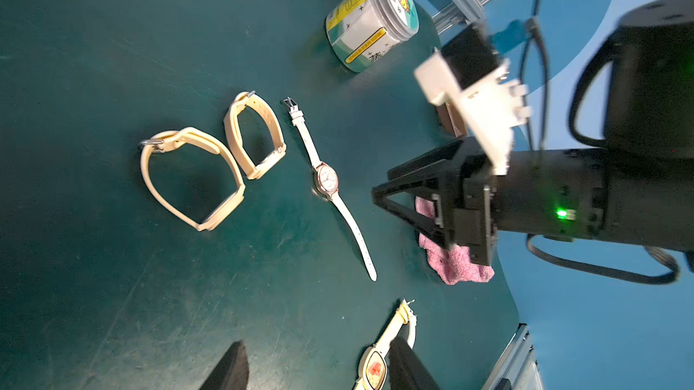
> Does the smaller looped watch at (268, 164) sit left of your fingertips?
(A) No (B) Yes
B
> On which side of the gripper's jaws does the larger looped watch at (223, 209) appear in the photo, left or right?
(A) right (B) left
B
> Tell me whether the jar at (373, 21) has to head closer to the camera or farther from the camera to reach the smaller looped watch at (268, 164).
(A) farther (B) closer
B
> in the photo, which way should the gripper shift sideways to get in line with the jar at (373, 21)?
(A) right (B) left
A
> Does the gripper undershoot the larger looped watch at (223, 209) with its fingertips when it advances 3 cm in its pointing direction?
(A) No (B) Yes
B
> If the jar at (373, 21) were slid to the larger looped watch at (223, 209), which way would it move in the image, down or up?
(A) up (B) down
B
